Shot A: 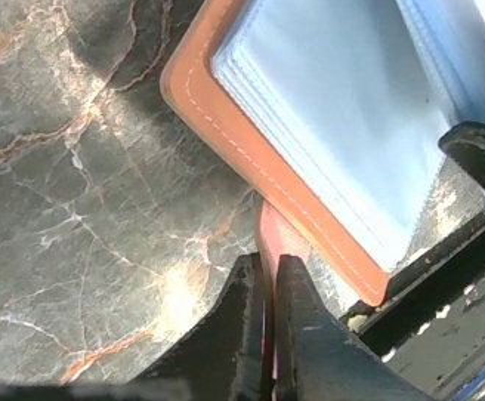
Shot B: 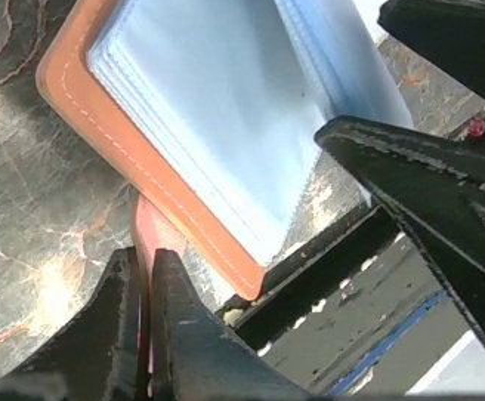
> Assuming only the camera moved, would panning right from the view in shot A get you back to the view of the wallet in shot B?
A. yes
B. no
A
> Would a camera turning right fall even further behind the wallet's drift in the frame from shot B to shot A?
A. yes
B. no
B
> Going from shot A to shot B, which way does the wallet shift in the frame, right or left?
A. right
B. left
B
